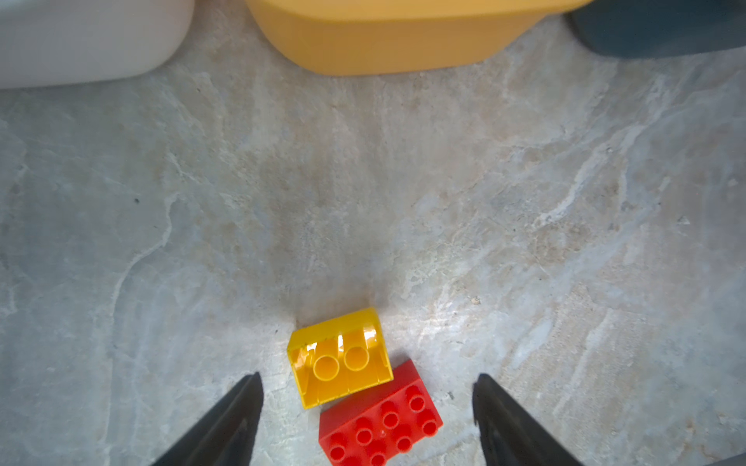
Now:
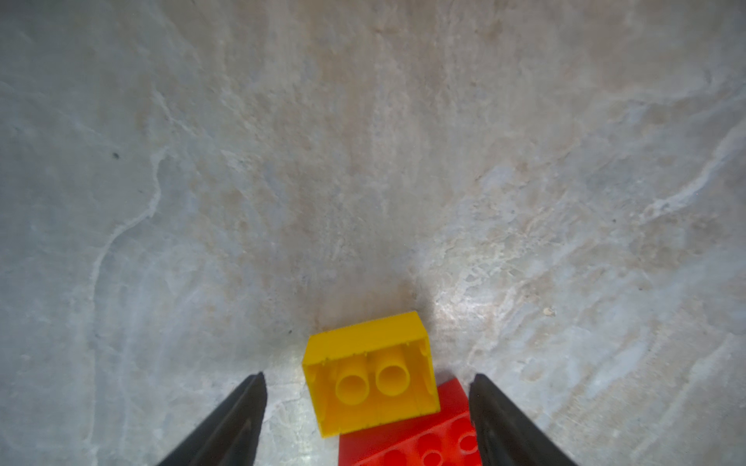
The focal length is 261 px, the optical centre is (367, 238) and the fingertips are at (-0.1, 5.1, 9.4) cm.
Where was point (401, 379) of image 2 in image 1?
[363, 357]
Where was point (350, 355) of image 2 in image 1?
[323, 340]
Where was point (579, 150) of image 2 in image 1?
[482, 181]
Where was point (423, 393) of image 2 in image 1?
[380, 367]
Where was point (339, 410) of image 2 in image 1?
[317, 386]
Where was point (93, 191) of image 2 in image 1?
[117, 228]
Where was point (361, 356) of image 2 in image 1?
[331, 340]
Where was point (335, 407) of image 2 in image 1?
[314, 384]
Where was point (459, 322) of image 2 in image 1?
[409, 314]
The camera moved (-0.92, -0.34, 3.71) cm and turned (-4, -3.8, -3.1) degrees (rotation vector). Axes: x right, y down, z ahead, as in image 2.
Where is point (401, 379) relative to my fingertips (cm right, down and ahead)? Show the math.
Match in image 1: (363, 357)
Lens distortion: small
With the camera's turn undone = (363, 357) rotated by (4, 3.8, 3.1) degrees = (374, 336)
Shift in y = 336 - 379 = -43 px
Pixels from centre = 336 - 238 = 98 px
Depth = (focal length * move down - pixels from centre * move ahead) / shift = (261 * (-0.34) - 98 * 3.71) / (-43) = (-88.74 - 363.58) / (-43) = -452.32 / (-43) = 10.5 cm
Right of the camera ~ 1.4 cm
Down from the camera ~ 5.3 cm
From the fingertips = (right, down, depth) - fingertips = (1.4, 5.3, 10.5) - (-0.1, 5.1, 9.4) = (1.5, 0.2, 1.1) cm
Between the fingers? maybe
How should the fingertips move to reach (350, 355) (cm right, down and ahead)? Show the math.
Match in image 1: (323, 340)
Lens distortion: small
With the camera's turn undone = (323, 340) rotated by (4, 3.8, 3.1) degrees = (337, 317)
Shift in y = 317 - 355 = -38 px
Pixels from centre = 317 - 238 = 79 px
Depth = (focal length * move down - pixels from centre * move ahead) / shift = (261 * (-0.34) - 79 * 3.71) / (-38) = (-88.74 - 293.09) / (-38) = -381.83 / (-38) = 10.0 cm
Right of the camera ~ -0.6 cm
Down from the camera ~ 4.2 cm
From the fingertips = (right, down, depth) - fingertips = (-0.6, 4.2, 10.0) - (-0.1, 5.1, 9.4) = (-0.5, -0.9, 0.6) cm
Between the fingers? maybe
